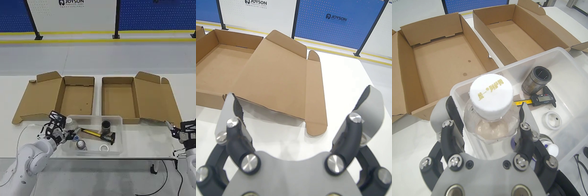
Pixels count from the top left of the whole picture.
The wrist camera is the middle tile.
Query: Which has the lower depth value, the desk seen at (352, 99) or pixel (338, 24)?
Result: the desk seen at (352, 99)
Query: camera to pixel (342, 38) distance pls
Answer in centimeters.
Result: 218.1 centimeters
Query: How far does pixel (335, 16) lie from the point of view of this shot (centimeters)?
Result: 188.3 centimeters
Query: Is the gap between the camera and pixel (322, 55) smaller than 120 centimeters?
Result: yes
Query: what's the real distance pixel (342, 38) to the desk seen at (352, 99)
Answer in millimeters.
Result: 2302 millimeters
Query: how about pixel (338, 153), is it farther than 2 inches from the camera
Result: yes
